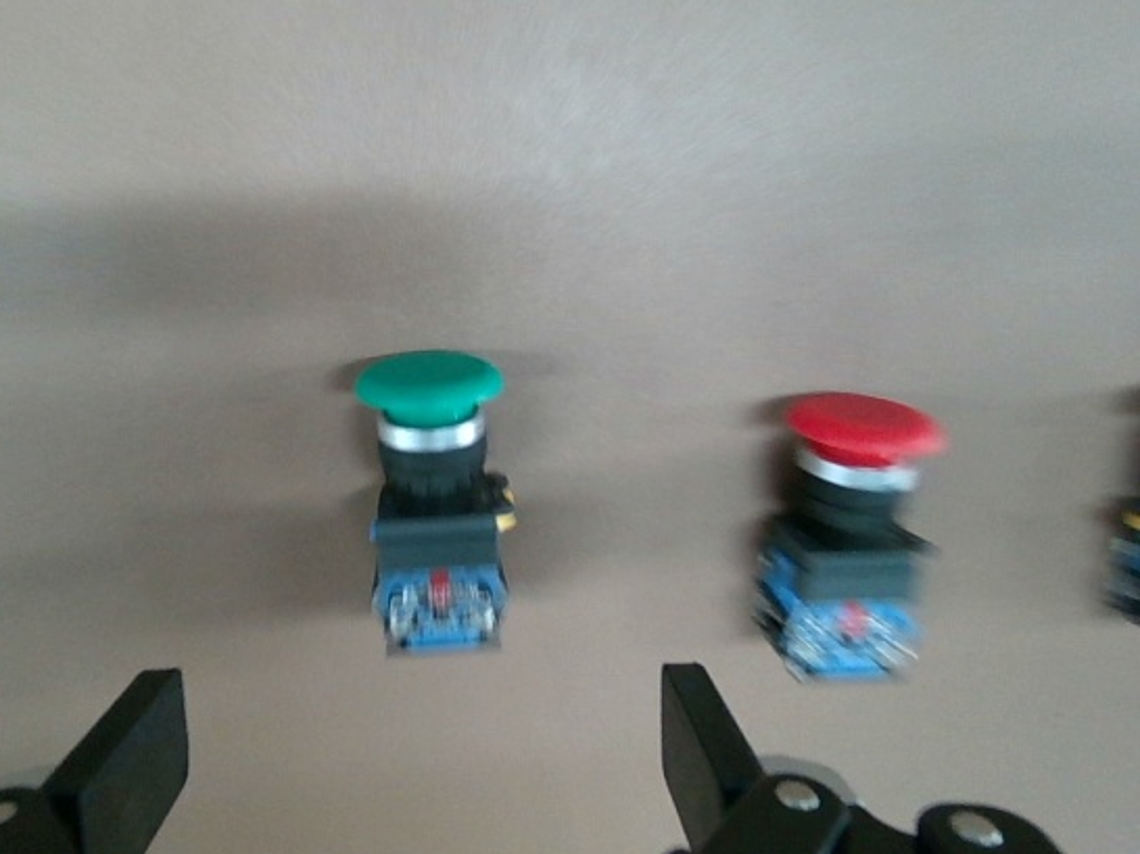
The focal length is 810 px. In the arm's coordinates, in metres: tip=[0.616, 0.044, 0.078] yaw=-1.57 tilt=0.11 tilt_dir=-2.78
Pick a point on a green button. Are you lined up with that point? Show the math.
Green button: at (429, 508)
Going straight down, the gripper lands at: (426, 575)
Offset right in the image ≈ 0.001 m
Offset up in the image ≈ 0.015 m
Image right, in the arm's axes = (cos(yaw), sin(yaw)) = (cos(-1.57), sin(-1.57)) = (0.001, -1.000)
Image up, in the arm's axes = (-sin(yaw), cos(yaw)) = (1.000, 0.001)
Move = offset right × image right + offset up × image up = 0.001 × (0.001, -1.000) + 0.015 × (1.000, 0.001) = (0.015, -0.001) m
New position = tip + move = (0.616, 0.044) + (0.015, -0.001) = (0.631, 0.043) m
Distance to move = √(0.015² + (-0.001)²) = 0.015 m
Lined up (within 0.02 m)? 0.015 < 0.02, so yes
